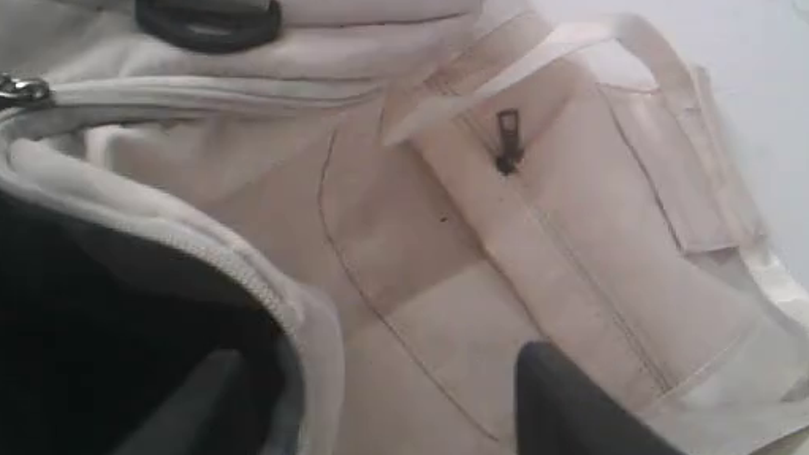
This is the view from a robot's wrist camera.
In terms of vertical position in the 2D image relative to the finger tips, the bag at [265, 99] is further up.
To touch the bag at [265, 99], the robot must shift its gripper 1.4 inches to the left, 0.5 inches up and 6.6 inches forward.
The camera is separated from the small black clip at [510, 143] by 16.7 inches.
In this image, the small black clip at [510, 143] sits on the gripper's right.
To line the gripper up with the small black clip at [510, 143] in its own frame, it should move 3.1 inches to the right and 1.8 inches down.
